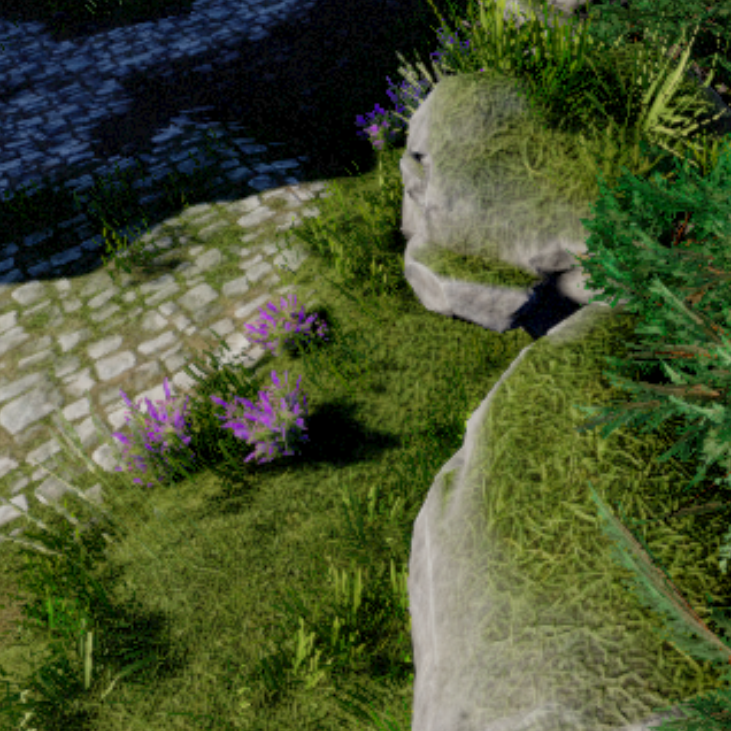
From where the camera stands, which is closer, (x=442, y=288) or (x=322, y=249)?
(x=442, y=288)

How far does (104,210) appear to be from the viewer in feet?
30.9

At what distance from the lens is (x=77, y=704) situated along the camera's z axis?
502 cm

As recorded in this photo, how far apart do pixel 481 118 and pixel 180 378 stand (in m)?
3.80

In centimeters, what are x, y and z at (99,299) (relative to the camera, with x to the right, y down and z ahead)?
(-270, -78, 828)

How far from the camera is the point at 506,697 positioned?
281 cm

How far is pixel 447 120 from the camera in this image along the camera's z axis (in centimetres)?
511

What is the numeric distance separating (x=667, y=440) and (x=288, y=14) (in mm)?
12988

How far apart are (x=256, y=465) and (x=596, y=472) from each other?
3.28 meters

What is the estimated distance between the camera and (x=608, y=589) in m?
2.79

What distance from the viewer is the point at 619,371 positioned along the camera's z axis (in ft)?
11.0

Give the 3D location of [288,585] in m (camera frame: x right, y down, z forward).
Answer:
(-0.43, 1.32, 5.16)

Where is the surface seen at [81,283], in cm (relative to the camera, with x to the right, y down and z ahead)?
(-298, -97, 853)

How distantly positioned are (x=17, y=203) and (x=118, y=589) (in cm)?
625

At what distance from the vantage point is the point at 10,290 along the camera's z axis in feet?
28.5

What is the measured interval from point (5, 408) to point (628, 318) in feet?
19.2

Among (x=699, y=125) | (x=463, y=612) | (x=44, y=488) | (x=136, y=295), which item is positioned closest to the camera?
(x=463, y=612)

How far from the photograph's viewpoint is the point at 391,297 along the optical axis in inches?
252

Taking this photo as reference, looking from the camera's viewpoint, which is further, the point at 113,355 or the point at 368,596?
the point at 113,355

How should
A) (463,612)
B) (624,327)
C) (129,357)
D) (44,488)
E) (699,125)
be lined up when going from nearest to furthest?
(463,612) < (624,327) < (699,125) < (44,488) < (129,357)

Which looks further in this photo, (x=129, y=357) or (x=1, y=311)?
(x=1, y=311)

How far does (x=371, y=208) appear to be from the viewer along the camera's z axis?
289 inches

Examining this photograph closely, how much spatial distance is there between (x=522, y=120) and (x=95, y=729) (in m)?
4.50
